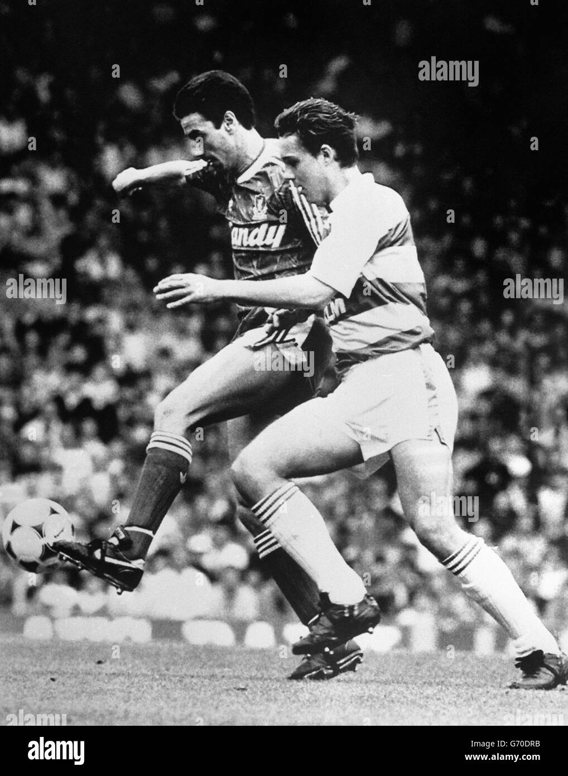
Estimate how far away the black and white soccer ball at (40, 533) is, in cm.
380.3
